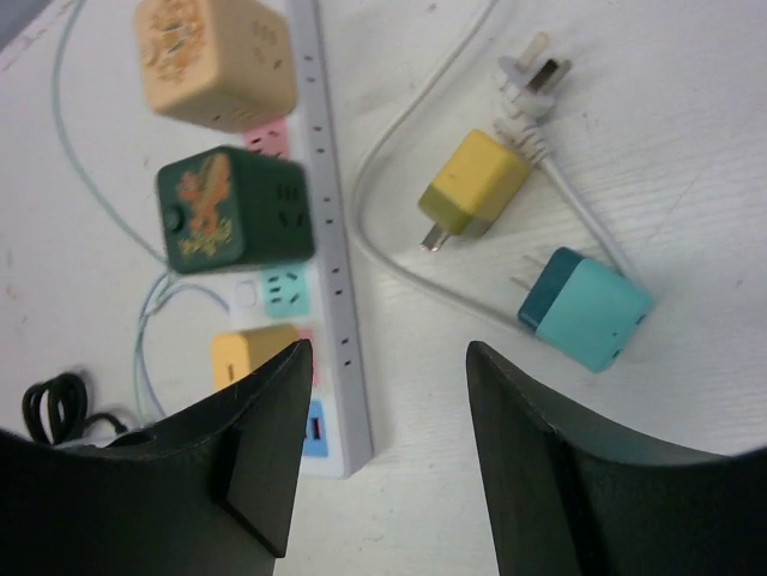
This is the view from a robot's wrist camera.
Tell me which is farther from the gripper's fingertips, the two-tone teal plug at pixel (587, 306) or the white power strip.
the white power strip
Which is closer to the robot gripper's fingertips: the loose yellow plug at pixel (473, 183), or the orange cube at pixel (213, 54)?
the loose yellow plug
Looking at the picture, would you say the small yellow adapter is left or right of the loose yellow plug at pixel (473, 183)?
left
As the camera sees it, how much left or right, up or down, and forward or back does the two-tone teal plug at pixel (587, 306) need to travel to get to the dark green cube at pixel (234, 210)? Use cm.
left: 15.5 centimeters, up: 4.3 centimeters, forward: 1.0 centimeters
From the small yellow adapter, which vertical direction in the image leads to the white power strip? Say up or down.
up
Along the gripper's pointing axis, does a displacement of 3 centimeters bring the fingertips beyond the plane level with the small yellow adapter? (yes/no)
no
